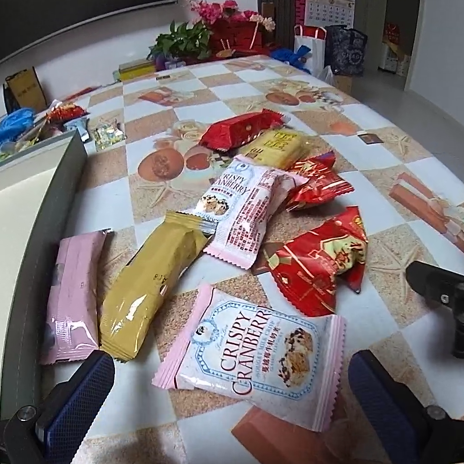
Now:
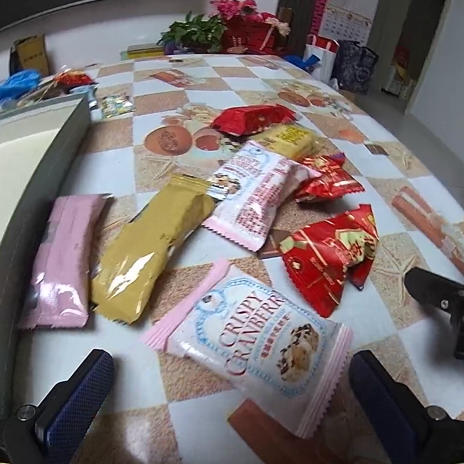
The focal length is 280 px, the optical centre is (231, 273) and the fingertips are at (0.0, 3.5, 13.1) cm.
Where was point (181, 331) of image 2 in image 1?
[186, 367]
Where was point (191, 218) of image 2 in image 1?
[184, 254]
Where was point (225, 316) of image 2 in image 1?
[220, 342]
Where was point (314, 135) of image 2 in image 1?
[303, 136]
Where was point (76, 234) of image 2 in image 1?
[81, 273]
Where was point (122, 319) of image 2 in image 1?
[122, 358]
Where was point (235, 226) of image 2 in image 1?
[227, 246]
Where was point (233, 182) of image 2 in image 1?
[221, 203]
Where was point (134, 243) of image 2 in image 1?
[131, 285]
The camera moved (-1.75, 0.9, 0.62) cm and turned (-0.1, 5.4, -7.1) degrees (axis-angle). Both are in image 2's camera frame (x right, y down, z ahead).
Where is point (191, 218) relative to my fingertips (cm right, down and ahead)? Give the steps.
Match in image 1: (184, 254)
Lens distortion: small
With the camera's turn undone = (184, 254) rotated by (0.1, -5.4, 7.1) degrees = (159, 246)
Disparity in x = 159 - 191 = -32 px
Pixels from centre = 159 - 231 = -72 px
Depth = (focal length · move right - pixels from centre · move ahead) / disparity = (280 · (-1.75) - (-72) · 0.62) / (-32) = (-490 - (-44.64)) / (-32) = -445.36 / (-32) = 13.9 cm
Right of the camera = (x - centre x) · depth / focal length = (191 - 231) · 13.9 / 280 = -2.0 cm
Down from the camera = (y - centre y) · depth / focal length = (218 - 273) · 13.9 / 280 = -2.7 cm
From the fingertips = (right, down, depth) - fingertips = (-2.0, -2.7, 13.9) - (0.0, 3.5, 13.1) = (-2.0, -6.2, 0.8) cm
Between the fingers? no
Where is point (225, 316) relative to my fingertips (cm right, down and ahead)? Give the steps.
Match in image 1: (220, 342)
Lens distortion: small
With the camera's turn undone = (220, 342) rotated by (0.1, -5.4, 7.1) degrees = (185, 339)
Disparity in x = 185 - 225 = -40 px
Pixels from centre = 185 - 231 = -46 px
Depth = (focal length · move right - pixels from centre · move ahead) / disparity = (280 · (-1.75) - (-46) · 0.62) / (-40) = (-490 - (-28.52)) / (-40) = -461.48 / (-40) = 11.5 cm
Right of the camera = (x - centre x) · depth / focal length = (225 - 231) · 11.5 / 280 = -0.2 cm
Down from the camera = (y - centre y) · depth / focal length = (316 - 273) · 11.5 / 280 = 1.8 cm
From the fingertips = (right, down, depth) - fingertips = (-0.2, 1.8, 11.5) - (0.0, 3.5, 13.1) = (-0.2, -1.7, -1.6) cm
Between the fingers? no
